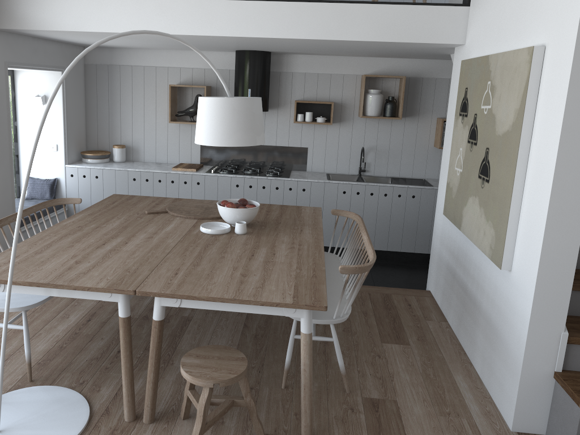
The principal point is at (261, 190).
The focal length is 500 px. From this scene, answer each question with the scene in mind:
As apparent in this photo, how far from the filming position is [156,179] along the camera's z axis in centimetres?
585

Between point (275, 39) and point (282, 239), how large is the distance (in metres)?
1.85

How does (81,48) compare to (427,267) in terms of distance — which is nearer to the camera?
(427,267)

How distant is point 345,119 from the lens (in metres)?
6.05

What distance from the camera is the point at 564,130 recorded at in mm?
2358

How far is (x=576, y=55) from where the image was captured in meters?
2.29

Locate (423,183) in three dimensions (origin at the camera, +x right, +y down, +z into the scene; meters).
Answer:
(1.86, -0.09, 5.75)

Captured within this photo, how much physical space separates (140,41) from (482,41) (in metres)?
3.21

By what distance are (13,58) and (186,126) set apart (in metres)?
2.11

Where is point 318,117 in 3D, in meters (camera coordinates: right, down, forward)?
(0.67, -0.86, 5.88)

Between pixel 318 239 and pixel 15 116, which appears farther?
pixel 15 116

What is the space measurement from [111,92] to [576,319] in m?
5.41

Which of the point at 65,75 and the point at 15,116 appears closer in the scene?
the point at 65,75

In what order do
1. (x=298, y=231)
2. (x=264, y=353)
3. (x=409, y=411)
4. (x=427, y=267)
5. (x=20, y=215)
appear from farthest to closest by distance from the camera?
(x=427, y=267) > (x=298, y=231) > (x=264, y=353) > (x=409, y=411) > (x=20, y=215)

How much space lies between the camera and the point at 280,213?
409 centimetres

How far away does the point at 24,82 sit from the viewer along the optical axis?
19.0 feet

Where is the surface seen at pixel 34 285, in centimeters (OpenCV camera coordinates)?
(-113, 47, 250)

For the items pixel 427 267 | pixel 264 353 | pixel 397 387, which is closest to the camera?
pixel 397 387

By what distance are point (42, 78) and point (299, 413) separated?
15.7ft

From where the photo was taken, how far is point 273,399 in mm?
2873

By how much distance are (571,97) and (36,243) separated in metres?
3.02

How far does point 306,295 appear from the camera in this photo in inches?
97.3

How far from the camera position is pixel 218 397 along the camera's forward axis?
2494mm
